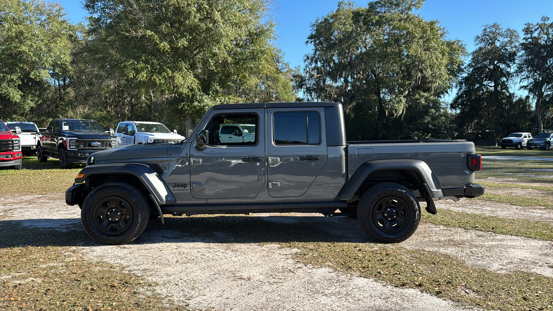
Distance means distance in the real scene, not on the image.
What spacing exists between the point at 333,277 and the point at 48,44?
121 ft

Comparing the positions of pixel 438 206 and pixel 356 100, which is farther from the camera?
pixel 356 100

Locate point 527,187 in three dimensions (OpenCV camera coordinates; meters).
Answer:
(6.57, 0.85, 10.62)

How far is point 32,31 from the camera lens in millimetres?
32438

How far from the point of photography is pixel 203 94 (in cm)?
2512

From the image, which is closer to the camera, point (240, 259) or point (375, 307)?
point (375, 307)

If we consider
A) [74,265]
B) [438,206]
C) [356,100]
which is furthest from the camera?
[356,100]

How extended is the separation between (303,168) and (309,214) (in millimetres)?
2441

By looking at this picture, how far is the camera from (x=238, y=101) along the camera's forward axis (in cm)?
2833

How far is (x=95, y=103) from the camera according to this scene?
1793 inches

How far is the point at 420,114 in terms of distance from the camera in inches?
1422

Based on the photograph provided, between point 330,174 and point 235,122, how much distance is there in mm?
1526

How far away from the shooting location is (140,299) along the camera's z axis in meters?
3.69

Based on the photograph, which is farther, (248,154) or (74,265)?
(248,154)

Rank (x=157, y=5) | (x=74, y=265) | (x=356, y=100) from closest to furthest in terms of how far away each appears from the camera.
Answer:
(x=74, y=265) < (x=157, y=5) < (x=356, y=100)

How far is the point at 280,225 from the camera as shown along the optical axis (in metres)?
6.61

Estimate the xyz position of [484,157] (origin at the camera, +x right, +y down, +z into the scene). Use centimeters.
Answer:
(1151, 12, 2252)

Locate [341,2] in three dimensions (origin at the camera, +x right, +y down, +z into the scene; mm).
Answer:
(6635, -15622, 41562)

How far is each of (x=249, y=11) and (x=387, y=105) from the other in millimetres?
15374

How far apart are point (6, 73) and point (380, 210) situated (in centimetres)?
3523

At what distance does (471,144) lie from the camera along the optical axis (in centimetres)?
558

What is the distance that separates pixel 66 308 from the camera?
3.50 meters

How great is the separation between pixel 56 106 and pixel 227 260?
44453 mm
